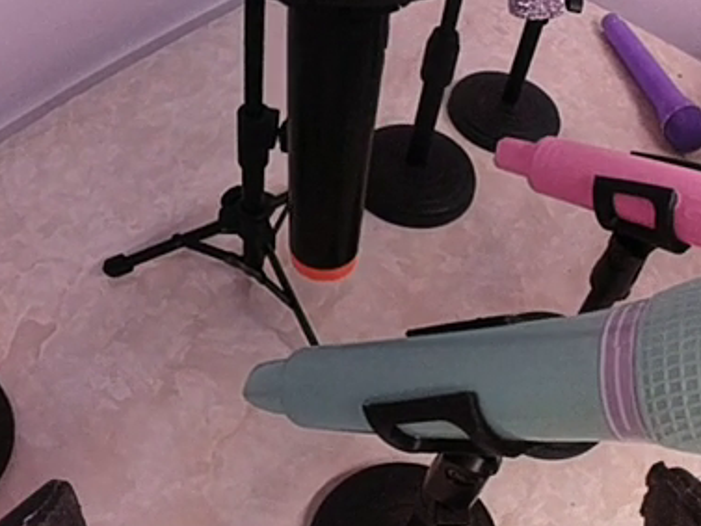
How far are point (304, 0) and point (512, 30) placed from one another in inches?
24.42

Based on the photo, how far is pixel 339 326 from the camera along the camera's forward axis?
465 mm

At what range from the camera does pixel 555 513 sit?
394 mm

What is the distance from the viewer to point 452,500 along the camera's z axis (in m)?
0.24

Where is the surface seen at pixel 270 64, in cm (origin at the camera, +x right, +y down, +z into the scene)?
(-8.0, -19.7, 63.1)

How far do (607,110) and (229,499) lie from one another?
1.748 feet

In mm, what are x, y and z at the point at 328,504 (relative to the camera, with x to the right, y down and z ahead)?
(-13, 145, 378)

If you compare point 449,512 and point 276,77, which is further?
point 276,77

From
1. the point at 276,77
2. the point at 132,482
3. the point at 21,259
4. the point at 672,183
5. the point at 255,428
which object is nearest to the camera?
the point at 672,183

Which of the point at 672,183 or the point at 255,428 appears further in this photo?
the point at 255,428

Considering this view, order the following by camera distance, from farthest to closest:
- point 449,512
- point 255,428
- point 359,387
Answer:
point 255,428, point 449,512, point 359,387

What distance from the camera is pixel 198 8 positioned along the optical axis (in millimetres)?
682

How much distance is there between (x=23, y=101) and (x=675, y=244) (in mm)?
564

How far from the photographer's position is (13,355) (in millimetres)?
418

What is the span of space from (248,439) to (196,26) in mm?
465

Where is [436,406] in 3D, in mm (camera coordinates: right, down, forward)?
(24, 40, 180)

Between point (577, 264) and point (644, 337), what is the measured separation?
40.0 cm

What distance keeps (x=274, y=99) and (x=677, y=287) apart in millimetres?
509

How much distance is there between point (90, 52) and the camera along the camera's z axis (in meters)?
0.60

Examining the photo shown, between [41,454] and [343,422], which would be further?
[41,454]

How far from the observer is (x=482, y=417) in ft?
0.57

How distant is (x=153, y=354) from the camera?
0.43m

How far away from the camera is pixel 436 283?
49.6cm
